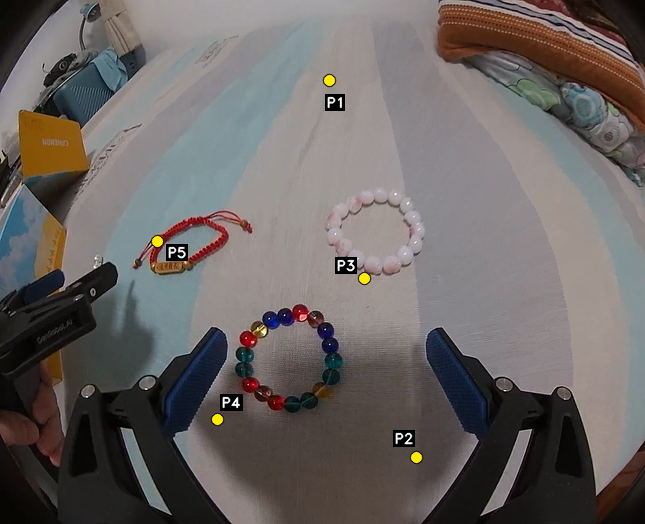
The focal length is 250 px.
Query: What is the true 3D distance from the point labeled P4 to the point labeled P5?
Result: approximately 149 millimeters
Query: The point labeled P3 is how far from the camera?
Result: approximately 161 millimeters
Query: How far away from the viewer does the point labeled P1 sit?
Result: approximately 338 millimeters
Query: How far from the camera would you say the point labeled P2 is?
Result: approximately 107 millimeters
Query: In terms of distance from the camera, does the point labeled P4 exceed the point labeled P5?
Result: no
